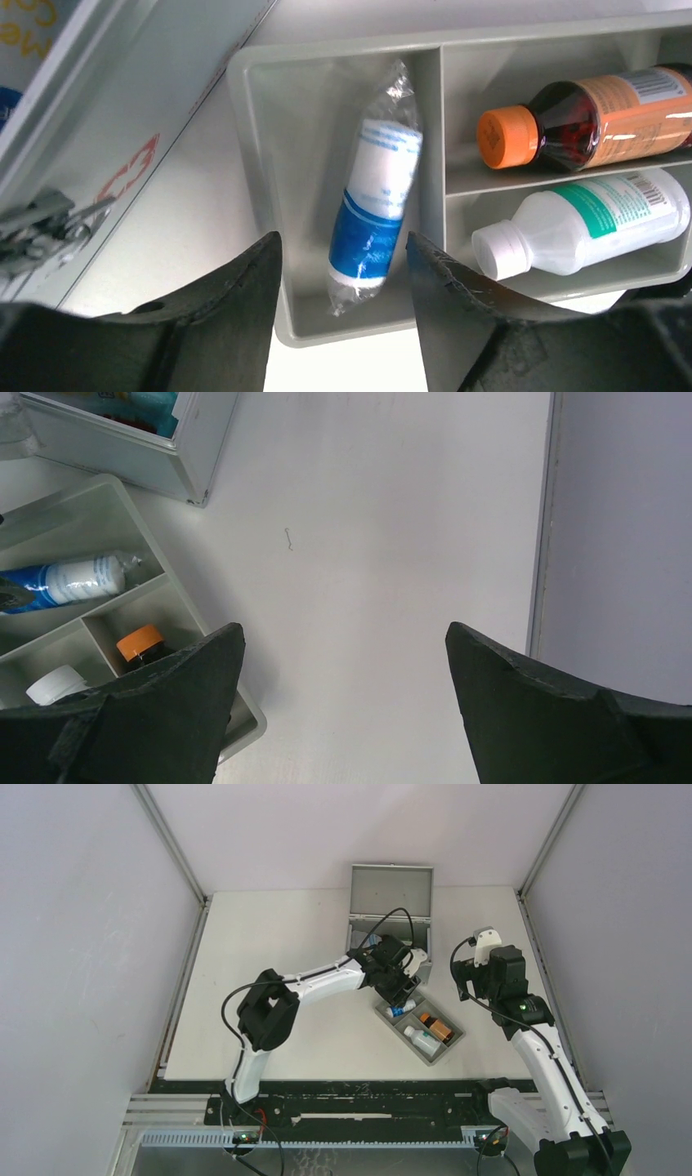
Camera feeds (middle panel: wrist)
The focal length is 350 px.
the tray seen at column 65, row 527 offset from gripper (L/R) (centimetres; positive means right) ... -23
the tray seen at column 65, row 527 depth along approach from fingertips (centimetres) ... 14
